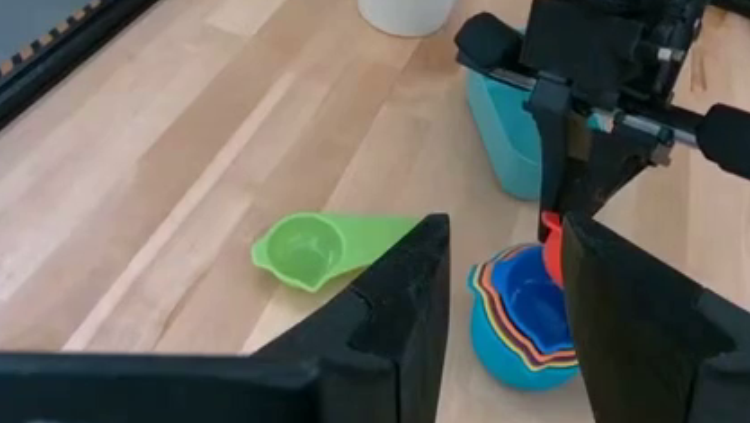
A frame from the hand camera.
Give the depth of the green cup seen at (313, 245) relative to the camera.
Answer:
Around 40.8 centimetres
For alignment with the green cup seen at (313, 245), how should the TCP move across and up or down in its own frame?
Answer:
Left by 10.6 centimetres, down by 15.7 centimetres
